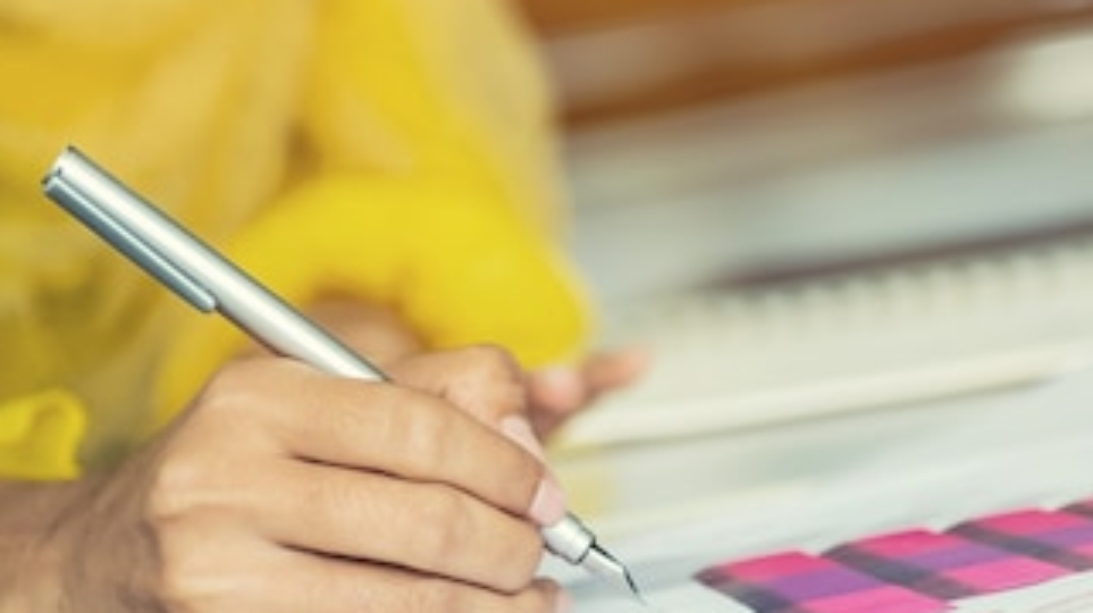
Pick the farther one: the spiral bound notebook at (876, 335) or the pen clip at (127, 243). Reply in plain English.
My answer is the spiral bound notebook.

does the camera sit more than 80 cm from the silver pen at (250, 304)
No.

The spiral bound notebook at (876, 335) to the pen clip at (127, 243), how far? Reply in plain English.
approx 39 cm

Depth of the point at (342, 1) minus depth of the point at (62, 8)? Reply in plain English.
About 17 cm.

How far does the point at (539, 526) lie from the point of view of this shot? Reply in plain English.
The depth is 63 cm.

